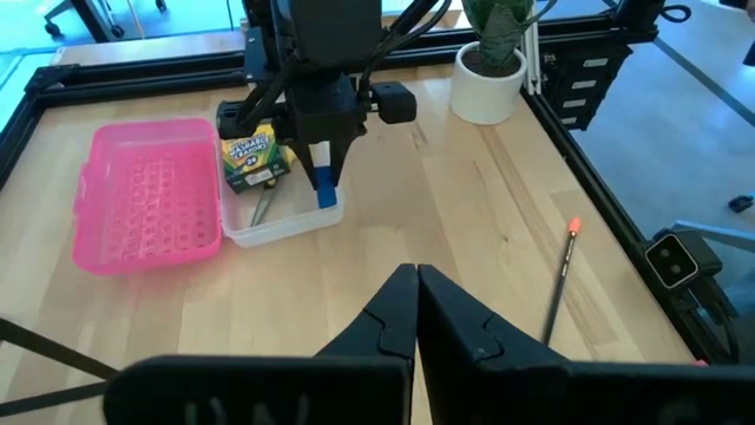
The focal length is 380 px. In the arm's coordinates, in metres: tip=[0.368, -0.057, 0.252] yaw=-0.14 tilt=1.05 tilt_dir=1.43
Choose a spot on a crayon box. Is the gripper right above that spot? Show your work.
Crayon box: at (253, 159)
Spot straight below the gripper: below the image
Offset right in the image ≈ -0.163 m
Offset up in the image ≈ 0.288 m
Image right, in the arm's axes = (cos(yaw), sin(yaw)) = (cos(-0.14), sin(-0.14)) = (0.990, -0.140)
Image up, in the arm's axes = (-sin(yaw), cos(yaw)) = (0.140, 0.990)
Move = offset right * image right + offset up * image up = -0.163 * (0.990, -0.140) + 0.288 * (0.140, 0.990) = (-0.121, 0.308) m
New position = tip + move = (0.368, -0.057) + (-0.121, 0.308) = (0.247, 0.251) m
Length of the move = sqrt((-0.121)^2 + 0.308^2) = 0.331 m
Lined up (within 0.02 m)? 0.331 >= 0.02, so no
